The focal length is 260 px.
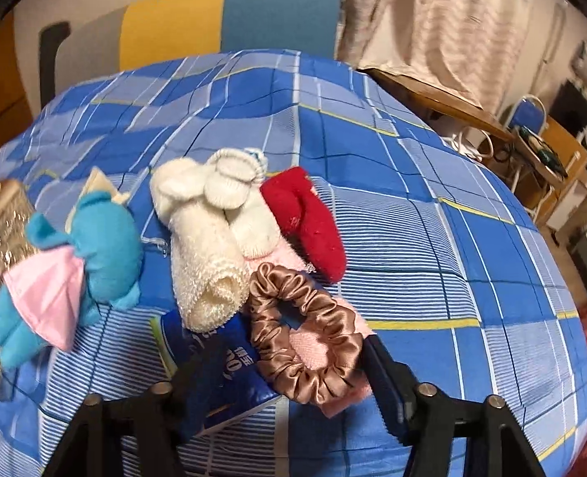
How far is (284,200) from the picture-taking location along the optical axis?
7.21 inches

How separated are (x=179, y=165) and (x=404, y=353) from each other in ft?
0.789

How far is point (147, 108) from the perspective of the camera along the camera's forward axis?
45.4 centimetres

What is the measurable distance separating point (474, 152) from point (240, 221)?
98.1 centimetres

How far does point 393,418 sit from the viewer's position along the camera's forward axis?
6.3 cm

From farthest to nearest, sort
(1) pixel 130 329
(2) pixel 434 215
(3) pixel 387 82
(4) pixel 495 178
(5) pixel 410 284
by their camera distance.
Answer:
1. (3) pixel 387 82
2. (4) pixel 495 178
3. (2) pixel 434 215
4. (5) pixel 410 284
5. (1) pixel 130 329

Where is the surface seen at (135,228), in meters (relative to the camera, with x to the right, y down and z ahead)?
(-0.116, -0.010, 0.161)

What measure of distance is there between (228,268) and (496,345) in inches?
9.03

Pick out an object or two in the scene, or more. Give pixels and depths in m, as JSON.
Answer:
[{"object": "brown scrunchie", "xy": [304, 332], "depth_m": 0.123}, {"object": "blue packet", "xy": [217, 370], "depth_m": 0.089}]

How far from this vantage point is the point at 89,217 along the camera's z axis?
0.131m

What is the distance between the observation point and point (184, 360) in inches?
4.49

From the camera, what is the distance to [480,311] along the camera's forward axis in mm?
181

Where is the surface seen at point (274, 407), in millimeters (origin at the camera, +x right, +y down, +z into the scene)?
(-11, 97, 124)

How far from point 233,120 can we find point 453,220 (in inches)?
13.18

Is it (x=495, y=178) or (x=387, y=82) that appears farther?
(x=387, y=82)

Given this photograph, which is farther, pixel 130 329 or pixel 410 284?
pixel 410 284

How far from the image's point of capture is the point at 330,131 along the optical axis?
1.036ft

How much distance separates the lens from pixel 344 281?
0.624 feet
